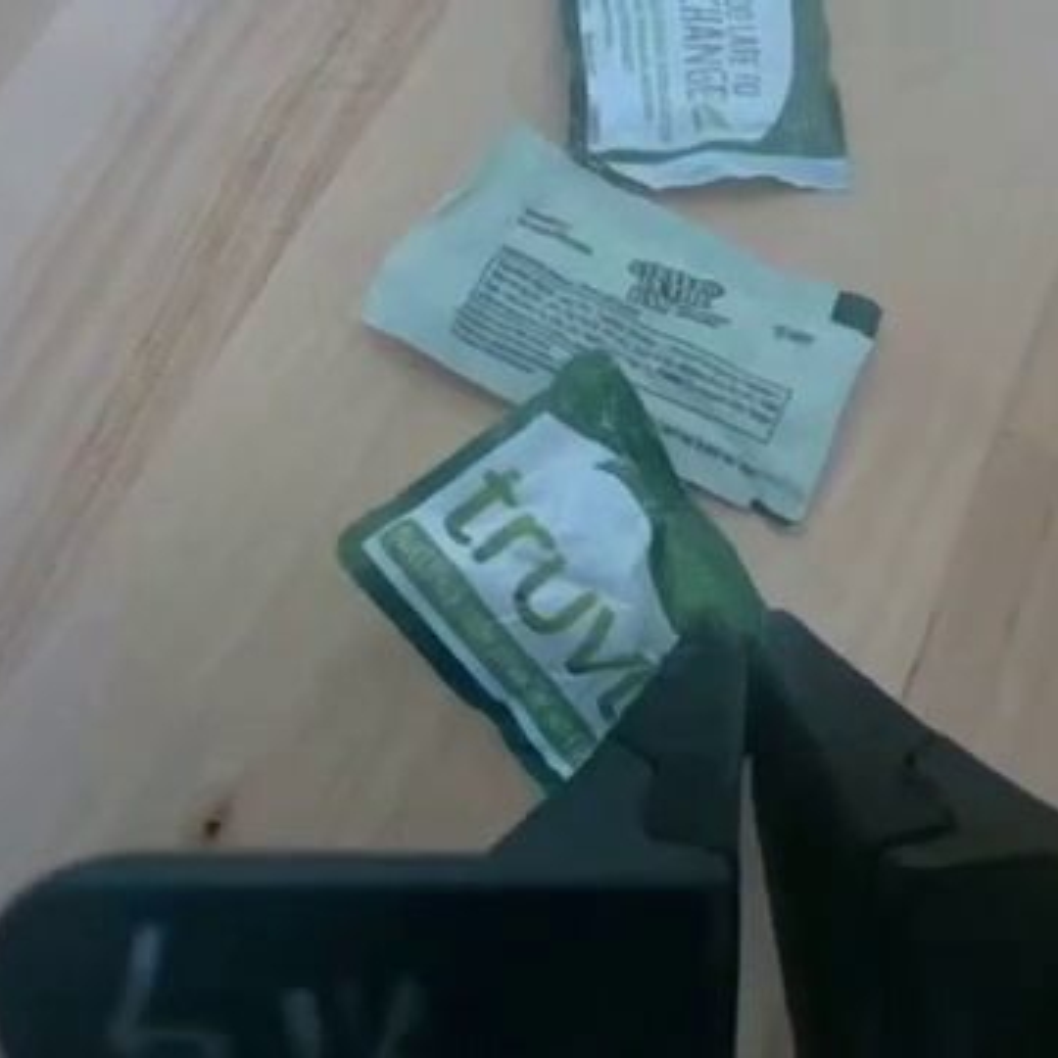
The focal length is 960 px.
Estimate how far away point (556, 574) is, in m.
0.108
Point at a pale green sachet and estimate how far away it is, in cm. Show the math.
Location: (548, 268)
Endpoints: (427, 220), (835, 422)
Size in pixels = sqrt((835 - 427)^2 + (422 - 220)^2) = 455 px
Physical size ≈ 5.7 cm
Depth = focal length * physical size / size in pixels = 960 * 5.7 / 455 = 12.0 cm
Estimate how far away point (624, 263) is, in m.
0.120
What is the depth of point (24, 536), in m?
0.108
